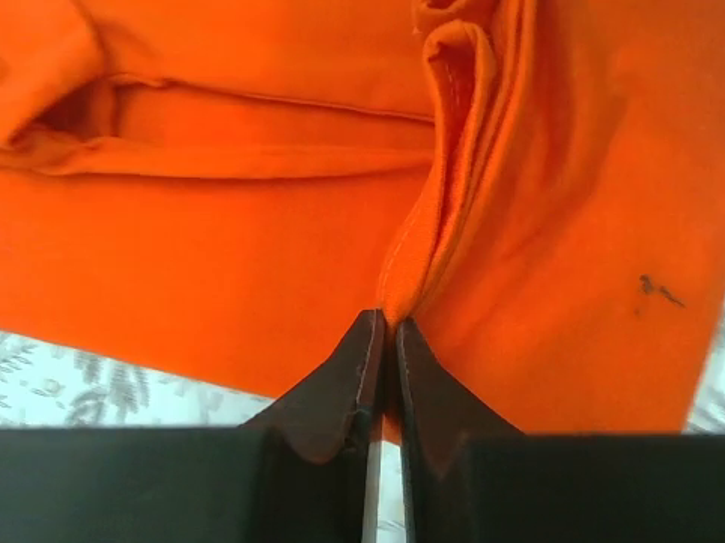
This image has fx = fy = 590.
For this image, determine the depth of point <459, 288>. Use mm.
About 177mm.
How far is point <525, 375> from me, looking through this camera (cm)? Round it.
About 18cm.
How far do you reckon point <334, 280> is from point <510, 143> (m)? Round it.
About 0.09m.
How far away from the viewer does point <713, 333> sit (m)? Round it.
About 0.18m.
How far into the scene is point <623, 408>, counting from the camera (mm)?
About 184mm.
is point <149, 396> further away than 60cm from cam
No.
